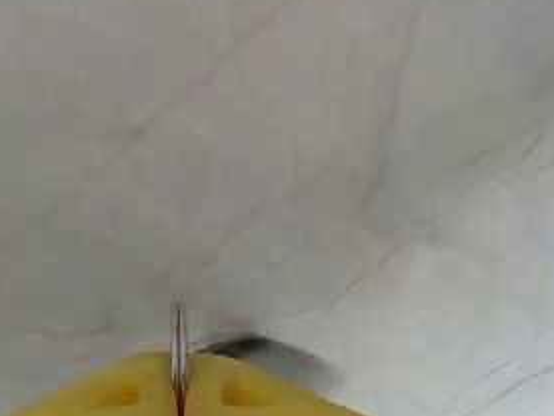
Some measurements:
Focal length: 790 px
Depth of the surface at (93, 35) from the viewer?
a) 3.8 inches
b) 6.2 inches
b)
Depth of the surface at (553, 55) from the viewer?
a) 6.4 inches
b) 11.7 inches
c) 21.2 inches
a)
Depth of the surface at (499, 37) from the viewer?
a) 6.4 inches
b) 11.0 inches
a)
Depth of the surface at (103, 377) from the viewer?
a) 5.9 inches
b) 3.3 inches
b)
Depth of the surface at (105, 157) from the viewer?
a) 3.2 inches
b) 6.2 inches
b)
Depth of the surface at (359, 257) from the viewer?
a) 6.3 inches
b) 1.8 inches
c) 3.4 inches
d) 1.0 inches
a)
